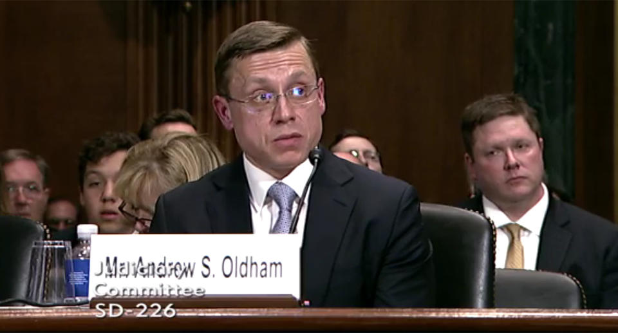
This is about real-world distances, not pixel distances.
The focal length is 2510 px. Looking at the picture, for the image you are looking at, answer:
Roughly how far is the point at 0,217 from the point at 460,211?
4.43ft

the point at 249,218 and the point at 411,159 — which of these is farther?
the point at 411,159

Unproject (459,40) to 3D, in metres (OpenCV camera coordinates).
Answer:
(0.72, -0.60, 11.94)

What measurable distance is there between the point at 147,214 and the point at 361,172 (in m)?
1.08

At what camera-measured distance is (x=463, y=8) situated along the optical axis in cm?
1196

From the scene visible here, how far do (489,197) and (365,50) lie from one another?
9.90 ft

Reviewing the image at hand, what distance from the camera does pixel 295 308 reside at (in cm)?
401

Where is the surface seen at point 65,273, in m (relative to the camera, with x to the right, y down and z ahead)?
(-0.54, 0.24, 5.52)

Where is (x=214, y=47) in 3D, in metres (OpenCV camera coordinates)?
(-0.44, -0.56, 11.70)

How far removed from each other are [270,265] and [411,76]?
7.75m

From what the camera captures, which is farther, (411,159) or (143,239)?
(411,159)

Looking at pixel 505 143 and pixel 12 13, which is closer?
pixel 505 143

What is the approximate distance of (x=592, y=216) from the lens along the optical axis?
8602 millimetres

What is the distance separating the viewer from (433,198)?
39.4 ft

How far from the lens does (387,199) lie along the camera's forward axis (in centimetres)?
593

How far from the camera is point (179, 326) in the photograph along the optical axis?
3.95m

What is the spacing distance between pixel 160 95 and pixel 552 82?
1.90 m

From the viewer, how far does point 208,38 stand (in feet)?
38.7

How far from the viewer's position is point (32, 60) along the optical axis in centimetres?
1209

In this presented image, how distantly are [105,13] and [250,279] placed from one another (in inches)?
314

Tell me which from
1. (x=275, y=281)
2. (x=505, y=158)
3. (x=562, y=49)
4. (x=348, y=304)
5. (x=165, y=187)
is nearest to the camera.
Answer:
(x=275, y=281)

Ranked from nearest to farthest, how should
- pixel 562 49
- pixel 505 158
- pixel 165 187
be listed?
pixel 165 187
pixel 505 158
pixel 562 49

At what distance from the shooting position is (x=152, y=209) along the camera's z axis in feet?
23.2
